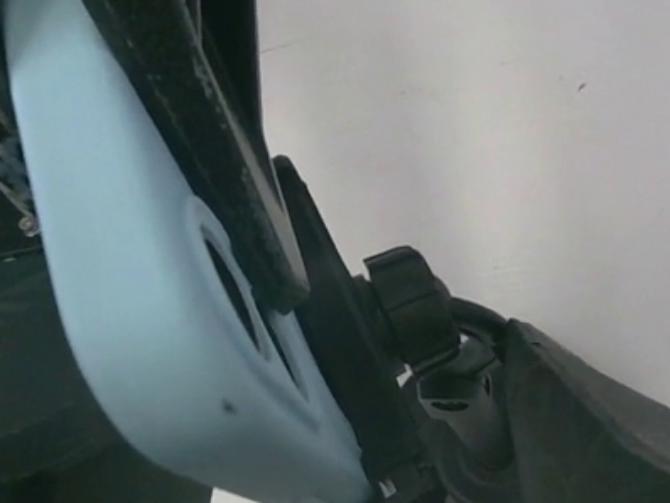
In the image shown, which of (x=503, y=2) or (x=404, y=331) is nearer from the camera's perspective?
(x=404, y=331)

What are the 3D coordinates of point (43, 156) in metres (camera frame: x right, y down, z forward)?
(-0.027, -0.009, 0.063)

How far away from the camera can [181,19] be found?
7.2 centimetres

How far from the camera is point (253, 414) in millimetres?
64

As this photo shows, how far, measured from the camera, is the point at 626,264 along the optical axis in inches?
13.10

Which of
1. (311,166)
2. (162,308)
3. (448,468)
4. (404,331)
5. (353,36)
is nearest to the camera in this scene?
(162,308)

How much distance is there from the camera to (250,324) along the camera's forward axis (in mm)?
72

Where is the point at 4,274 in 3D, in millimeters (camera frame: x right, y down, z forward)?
(-214, 15, 437)

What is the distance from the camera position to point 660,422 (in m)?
0.088

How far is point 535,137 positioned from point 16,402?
1.127ft

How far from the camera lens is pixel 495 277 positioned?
0.350 meters

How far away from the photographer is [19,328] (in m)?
0.417

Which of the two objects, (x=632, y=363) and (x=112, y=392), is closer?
(x=112, y=392)

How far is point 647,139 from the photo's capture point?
35.8cm

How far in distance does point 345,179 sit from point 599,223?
15.0cm

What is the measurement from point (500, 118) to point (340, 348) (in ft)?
0.970

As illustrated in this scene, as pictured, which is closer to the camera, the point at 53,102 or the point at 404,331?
the point at 53,102

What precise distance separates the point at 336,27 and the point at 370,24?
24 mm

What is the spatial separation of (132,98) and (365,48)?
1.287 ft

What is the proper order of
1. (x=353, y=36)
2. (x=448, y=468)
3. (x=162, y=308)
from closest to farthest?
1. (x=162, y=308)
2. (x=448, y=468)
3. (x=353, y=36)

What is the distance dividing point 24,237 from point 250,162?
40.5cm

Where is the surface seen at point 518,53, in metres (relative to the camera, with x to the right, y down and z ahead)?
(0.115, -0.123, 0.405)

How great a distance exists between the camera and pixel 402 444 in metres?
0.125
